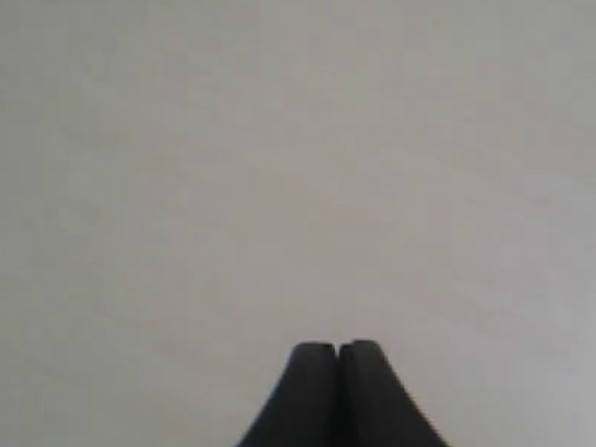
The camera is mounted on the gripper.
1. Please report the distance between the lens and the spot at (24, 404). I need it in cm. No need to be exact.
Approximately 33 cm.
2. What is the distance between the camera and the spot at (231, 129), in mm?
Approximately 335 mm.
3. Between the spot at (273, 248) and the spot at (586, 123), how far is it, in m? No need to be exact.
Approximately 0.16 m.
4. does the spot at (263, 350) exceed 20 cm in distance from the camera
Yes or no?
Yes.
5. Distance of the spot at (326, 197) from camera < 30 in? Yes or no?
Yes.
